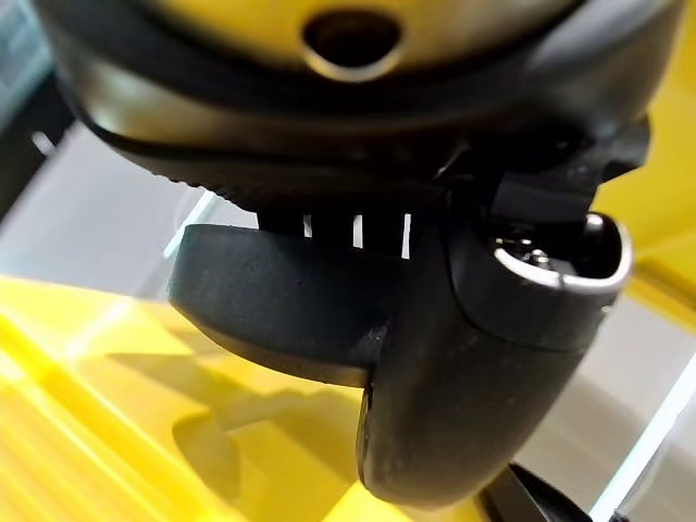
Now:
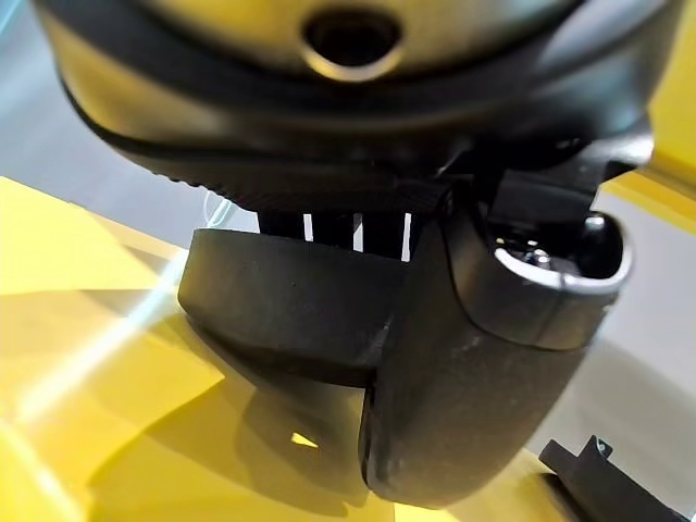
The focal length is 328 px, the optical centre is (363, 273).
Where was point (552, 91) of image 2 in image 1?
on the gripper
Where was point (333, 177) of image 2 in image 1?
on the gripper
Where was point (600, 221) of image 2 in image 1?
on the gripper
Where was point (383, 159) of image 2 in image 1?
on the gripper
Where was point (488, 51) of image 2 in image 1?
on the gripper
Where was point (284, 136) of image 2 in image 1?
on the gripper
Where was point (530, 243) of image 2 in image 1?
on the gripper
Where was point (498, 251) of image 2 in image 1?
on the gripper
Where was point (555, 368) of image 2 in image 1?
on the gripper
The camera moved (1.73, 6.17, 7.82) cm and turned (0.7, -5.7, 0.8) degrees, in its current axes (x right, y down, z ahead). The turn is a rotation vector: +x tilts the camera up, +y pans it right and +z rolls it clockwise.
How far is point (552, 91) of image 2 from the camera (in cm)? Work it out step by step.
In image 1: it moves with the camera, so can't triangulate
Depth ≈ 4.8 cm
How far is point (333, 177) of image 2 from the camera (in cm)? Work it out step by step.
In image 1: it moves with the camera, so can't triangulate
Depth ≈ 6.1 cm
